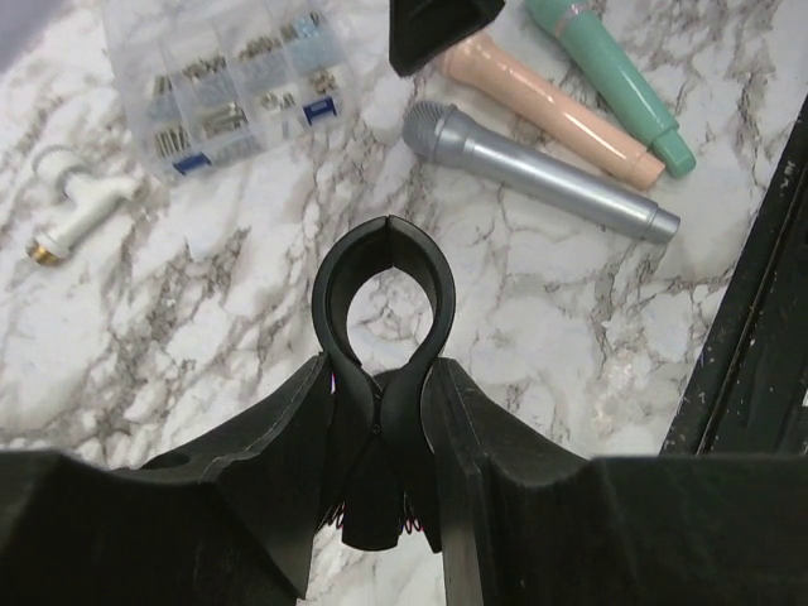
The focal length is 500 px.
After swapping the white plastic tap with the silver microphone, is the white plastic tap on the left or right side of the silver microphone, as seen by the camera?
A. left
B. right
B.
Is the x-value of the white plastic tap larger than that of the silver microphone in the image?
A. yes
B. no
B.
